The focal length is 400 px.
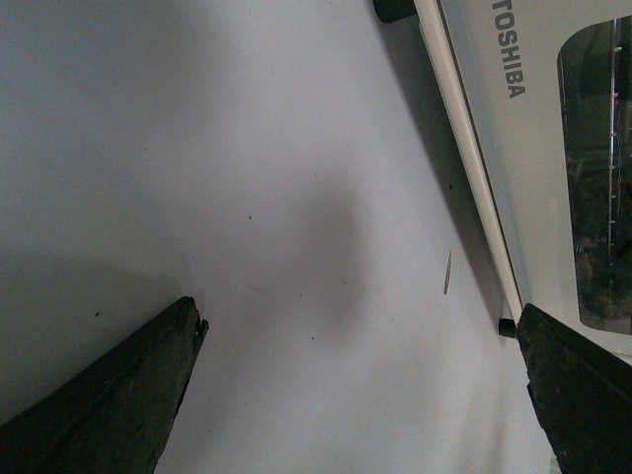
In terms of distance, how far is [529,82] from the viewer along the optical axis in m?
0.152

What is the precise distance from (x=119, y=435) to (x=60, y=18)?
0.257 feet

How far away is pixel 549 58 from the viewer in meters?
0.142

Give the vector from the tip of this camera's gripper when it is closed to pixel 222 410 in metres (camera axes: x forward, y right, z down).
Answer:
(0.007, -0.035, 0.025)

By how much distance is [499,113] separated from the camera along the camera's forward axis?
167mm

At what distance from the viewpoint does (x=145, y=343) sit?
7.8 centimetres

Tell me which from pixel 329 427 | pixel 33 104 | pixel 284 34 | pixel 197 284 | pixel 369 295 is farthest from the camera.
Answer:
pixel 369 295

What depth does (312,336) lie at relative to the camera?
5.59 inches

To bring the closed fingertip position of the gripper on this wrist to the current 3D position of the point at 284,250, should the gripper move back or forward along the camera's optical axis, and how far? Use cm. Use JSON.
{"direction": "forward", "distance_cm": 2.6}

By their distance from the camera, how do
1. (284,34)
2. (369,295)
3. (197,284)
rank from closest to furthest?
(197,284) < (284,34) < (369,295)

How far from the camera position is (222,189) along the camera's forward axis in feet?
0.348

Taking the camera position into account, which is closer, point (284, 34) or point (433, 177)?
point (284, 34)

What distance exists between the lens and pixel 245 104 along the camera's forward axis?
111 mm

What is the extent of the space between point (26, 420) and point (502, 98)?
7.12 inches

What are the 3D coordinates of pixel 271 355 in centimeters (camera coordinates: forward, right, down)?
(12.4, -1.4, 3.6)

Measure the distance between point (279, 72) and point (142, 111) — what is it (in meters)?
0.050

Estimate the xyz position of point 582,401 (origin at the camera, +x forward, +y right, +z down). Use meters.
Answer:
(0.077, 0.052, 0.031)

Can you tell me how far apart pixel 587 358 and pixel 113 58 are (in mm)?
114

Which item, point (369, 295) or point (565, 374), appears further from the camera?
point (369, 295)

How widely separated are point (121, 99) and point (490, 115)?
0.482 feet

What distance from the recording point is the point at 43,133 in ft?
0.240

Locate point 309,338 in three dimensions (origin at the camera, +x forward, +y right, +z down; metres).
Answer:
(0.140, -0.002, 0.034)

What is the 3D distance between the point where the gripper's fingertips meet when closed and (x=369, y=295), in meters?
0.075

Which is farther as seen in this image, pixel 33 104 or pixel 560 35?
pixel 560 35

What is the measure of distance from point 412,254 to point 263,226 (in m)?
0.113

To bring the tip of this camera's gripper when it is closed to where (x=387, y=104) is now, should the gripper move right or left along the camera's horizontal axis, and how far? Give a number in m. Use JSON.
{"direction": "right", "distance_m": 0.024}

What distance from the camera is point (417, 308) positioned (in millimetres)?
218
